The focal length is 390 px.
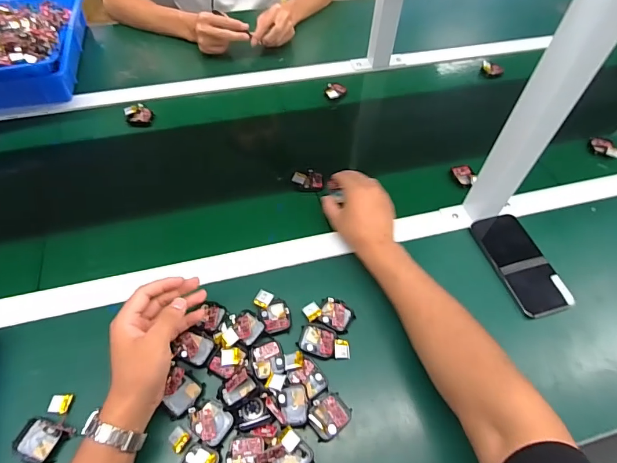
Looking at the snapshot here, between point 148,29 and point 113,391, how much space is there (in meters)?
0.81

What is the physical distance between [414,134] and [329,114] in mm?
272

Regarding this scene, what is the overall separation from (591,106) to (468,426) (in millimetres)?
1273

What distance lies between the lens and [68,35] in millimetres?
754

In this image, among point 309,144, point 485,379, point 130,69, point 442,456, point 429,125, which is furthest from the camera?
point 309,144

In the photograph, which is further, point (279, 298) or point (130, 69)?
point (130, 69)

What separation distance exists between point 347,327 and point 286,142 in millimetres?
954

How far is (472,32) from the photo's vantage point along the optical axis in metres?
1.67

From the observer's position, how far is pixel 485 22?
1592 millimetres

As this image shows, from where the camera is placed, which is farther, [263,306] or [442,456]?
[263,306]

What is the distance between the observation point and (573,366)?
45.8cm

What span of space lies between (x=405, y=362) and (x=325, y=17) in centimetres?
91.1

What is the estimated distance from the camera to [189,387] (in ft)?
1.44

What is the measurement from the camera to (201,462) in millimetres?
394

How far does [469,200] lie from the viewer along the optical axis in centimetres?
57.8

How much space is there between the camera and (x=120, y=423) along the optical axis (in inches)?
14.10

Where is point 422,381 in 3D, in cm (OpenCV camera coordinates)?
(13.2, 17.4, 44.7)

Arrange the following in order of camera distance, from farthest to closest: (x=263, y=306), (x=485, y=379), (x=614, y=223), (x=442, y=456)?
(x=614, y=223) → (x=263, y=306) → (x=442, y=456) → (x=485, y=379)

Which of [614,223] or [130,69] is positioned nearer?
[614,223]

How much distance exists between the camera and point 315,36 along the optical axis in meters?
1.05

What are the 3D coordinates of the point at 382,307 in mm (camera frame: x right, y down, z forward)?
(94, 97, 492)

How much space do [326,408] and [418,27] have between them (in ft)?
6.46

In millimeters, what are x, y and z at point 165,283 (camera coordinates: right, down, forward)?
(-156, 57, 421)
